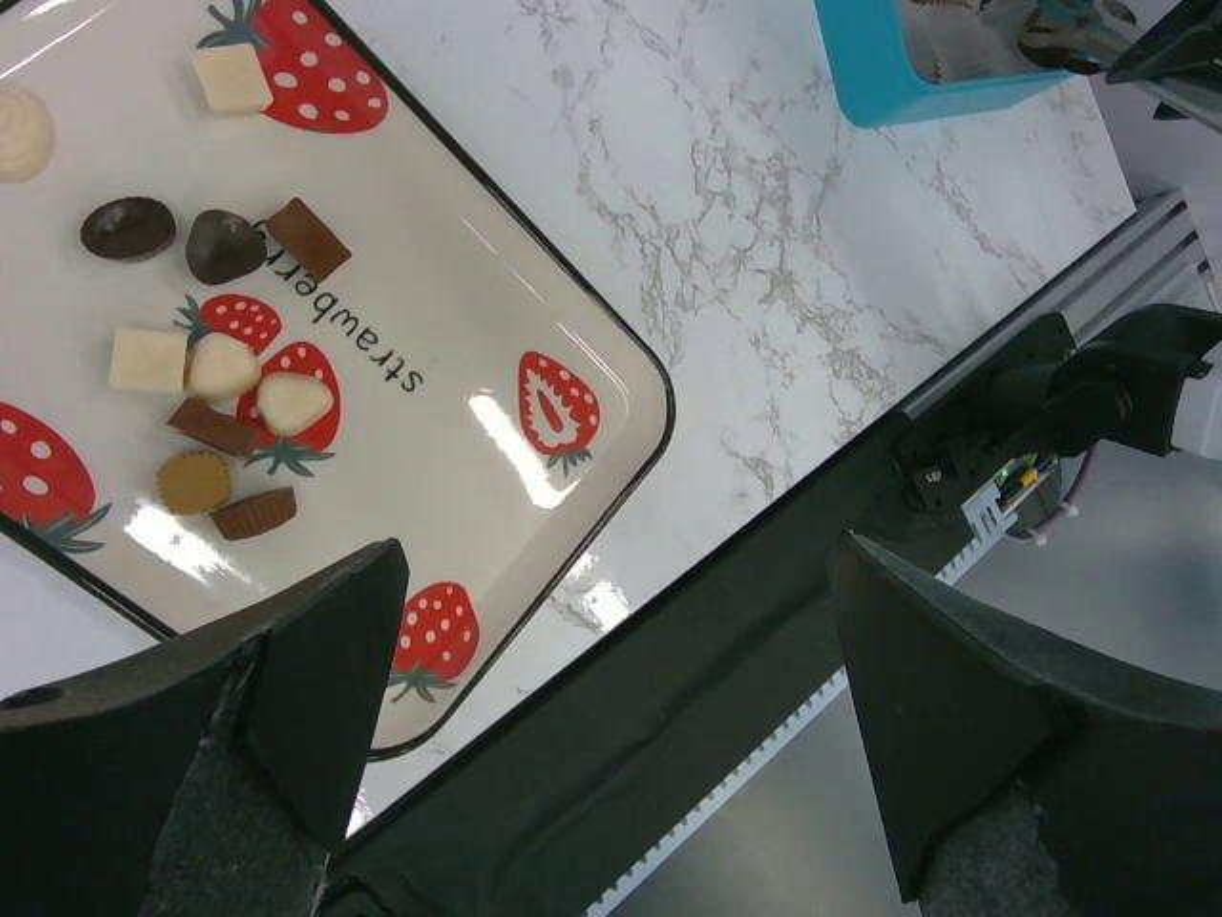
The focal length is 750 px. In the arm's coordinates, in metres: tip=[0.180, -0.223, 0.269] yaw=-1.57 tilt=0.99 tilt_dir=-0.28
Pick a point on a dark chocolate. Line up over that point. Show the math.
Dark chocolate: at (294, 228)
Spot straight below the gripper: (422, 521)
Error right in the picture ~ -0.064 m
Error up in the picture ~ 0.137 m
Picture right, in the arm's axes = (cos(yaw), sin(yaw)) = (cos(-1.57), sin(-1.57)) = (0.001, -1.000)
Picture up, in the arm's axes = (-sin(yaw), cos(yaw)) = (1.000, 0.001)
Move = error right * picture right + error up * picture up = -0.064 * (0.001, -1.000) + 0.137 * (1.000, 0.001) = (0.137, 0.064) m
Goal = tip + move = (0.180, -0.223) + (0.137, 0.064) = (0.317, -0.159) m
Length of the move = sqrt(0.137**2 + 0.064**2) = 0.151 m
Lined up already (within 0.02 m)? 0.151 >= 0.02, so no
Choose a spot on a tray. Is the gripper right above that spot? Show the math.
Tray: at (503, 411)
Spot straight below the gripper: (422, 521)
Error right in the picture ~ 0.041 m
Error up in the picture ~ 0.059 m
Picture right, in the arm's axes = (cos(yaw), sin(yaw)) = (cos(-1.57), sin(-1.57)) = (0.001, -1.000)
Picture up, in the arm's axes = (-sin(yaw), cos(yaw)) = (1.000, 0.001)
Move = error right * picture right + error up * picture up = 0.041 * (0.001, -1.000) + 0.059 * (1.000, 0.001) = (0.059, -0.041) m
Goal = tip + move = (0.180, -0.223) + (0.059, -0.041) = (0.239, -0.264) m
Length of the move = sqrt(0.059**2 + (-0.041)**2) = 0.072 m
Lined up (within 0.02 m)? 0.072 >= 0.02, so no
